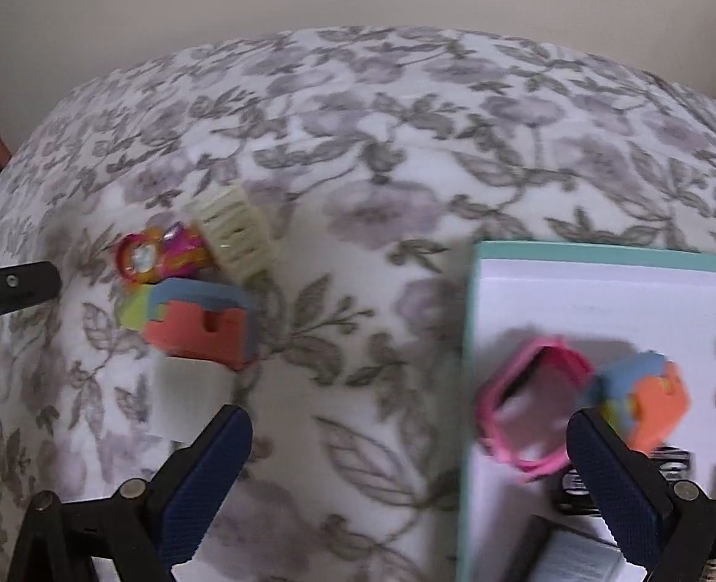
| pixel column 268, row 454 vs pixel column 209, row 15 farther | pixel column 209, row 15 |
| pixel column 355, row 106 vs pixel column 282, row 245 farther | pixel column 355, row 106 |
| pixel column 197, row 368 vs pixel column 112, row 247 farther | pixel column 112, row 247 |
| depth at pixel column 576, row 342 | 17 cm |
